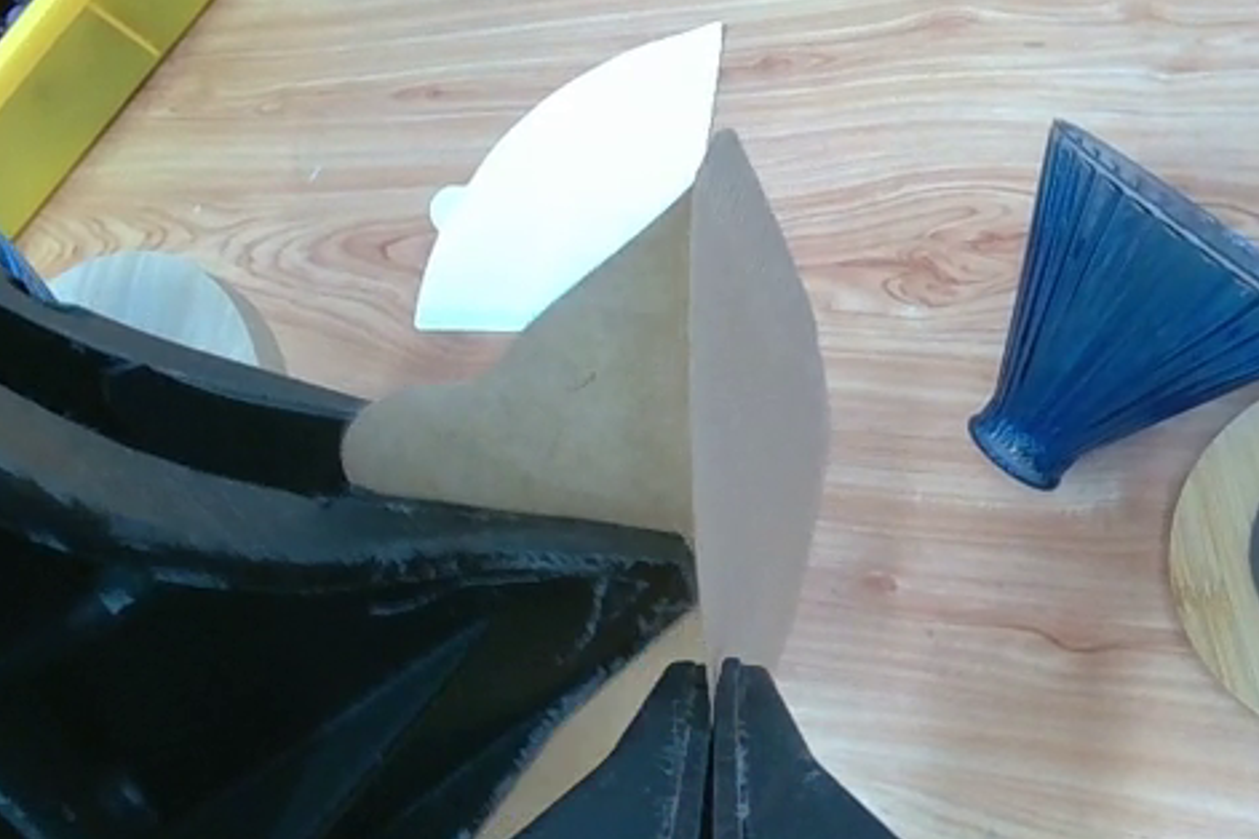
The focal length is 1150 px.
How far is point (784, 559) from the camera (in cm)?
17.1
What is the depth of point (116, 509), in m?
0.086
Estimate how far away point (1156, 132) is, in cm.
34.9
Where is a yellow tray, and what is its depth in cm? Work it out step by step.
Pixel: (121, 1)
Opposite edges: (7, 34), (110, 119)
Size in pixels = √((110 − 7)² + (119 − 34)²) = 134 px
Actual size ≈ 5.8 cm
Distance = focal length × actual size / size in pixels = 1150 × 5.8 / 134 = 49.8 cm
